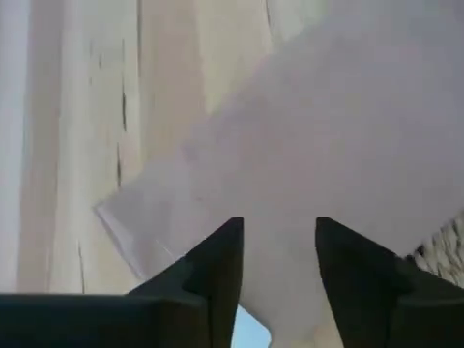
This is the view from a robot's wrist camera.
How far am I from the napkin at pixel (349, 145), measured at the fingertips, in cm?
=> 8 centimetres.
